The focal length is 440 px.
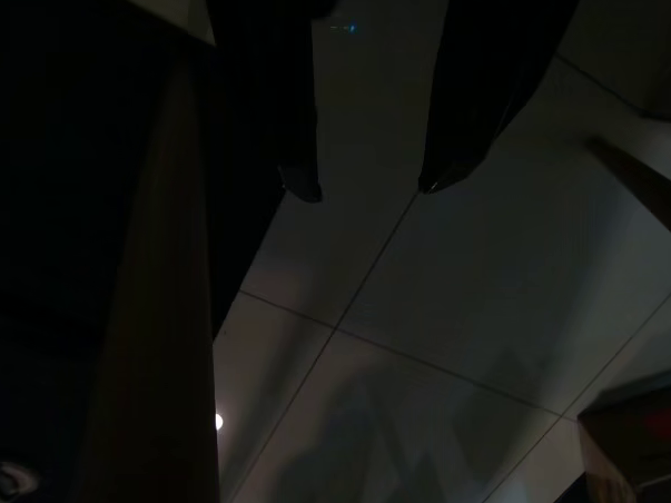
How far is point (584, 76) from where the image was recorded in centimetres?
72.4

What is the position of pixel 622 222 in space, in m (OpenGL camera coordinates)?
(0.534, 0.055, -0.831)

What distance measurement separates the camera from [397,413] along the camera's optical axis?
0.94 m

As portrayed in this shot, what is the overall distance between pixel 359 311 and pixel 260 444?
14.65 inches

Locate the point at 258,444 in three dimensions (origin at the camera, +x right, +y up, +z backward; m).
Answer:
(-0.163, -0.406, -0.928)

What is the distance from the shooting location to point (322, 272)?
79.0cm

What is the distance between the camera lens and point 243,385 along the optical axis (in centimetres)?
86.2

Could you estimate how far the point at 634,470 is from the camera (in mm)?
869

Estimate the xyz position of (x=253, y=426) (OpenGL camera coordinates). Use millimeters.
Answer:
(-170, -359, -906)

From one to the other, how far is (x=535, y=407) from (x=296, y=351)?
1.797 ft

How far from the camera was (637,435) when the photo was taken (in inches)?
36.28

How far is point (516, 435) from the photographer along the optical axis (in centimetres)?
99.5

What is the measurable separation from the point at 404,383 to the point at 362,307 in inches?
7.99

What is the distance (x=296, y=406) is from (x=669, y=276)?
0.79 m

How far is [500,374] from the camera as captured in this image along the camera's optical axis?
3.021ft

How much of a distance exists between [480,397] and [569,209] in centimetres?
42.4

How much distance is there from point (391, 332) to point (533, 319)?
28.1 cm

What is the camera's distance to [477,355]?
2.937 feet
